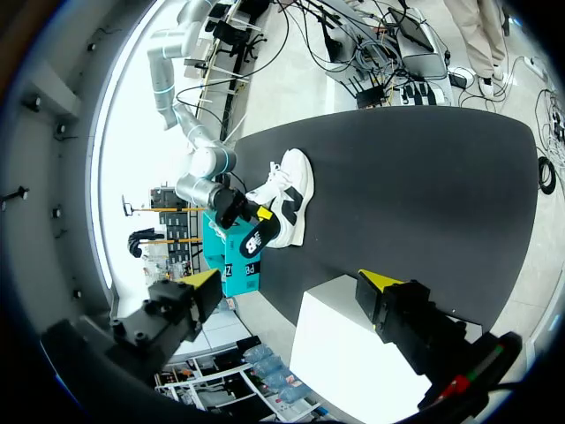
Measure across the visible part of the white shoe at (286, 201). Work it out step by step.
Physical span ≈ 24.6 cm
Edge pixels: (271, 163), (303, 240)
Span in the image = √((303 − 271)² + (240 − 163)²) = 83 px
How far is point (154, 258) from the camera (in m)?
2.795
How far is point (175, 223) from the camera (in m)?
2.615
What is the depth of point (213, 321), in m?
2.777
